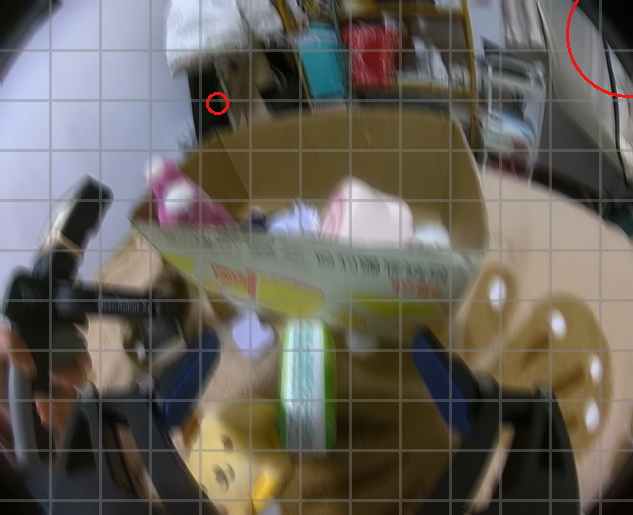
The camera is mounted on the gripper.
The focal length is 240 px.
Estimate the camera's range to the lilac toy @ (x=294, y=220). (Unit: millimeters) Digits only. 196
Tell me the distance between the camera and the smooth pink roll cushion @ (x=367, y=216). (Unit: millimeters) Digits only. 151
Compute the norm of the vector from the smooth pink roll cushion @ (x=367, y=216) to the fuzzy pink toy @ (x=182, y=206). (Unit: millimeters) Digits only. 116
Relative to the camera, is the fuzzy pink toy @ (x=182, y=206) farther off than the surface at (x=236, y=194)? No
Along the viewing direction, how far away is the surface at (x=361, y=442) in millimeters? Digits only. 129
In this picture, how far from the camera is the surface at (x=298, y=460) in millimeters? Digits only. 128
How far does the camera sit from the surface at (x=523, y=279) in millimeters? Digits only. 163
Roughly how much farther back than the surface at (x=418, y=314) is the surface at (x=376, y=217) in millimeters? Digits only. 32
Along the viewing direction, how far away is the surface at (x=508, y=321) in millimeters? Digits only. 147
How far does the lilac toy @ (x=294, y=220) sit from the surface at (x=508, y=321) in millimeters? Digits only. 197
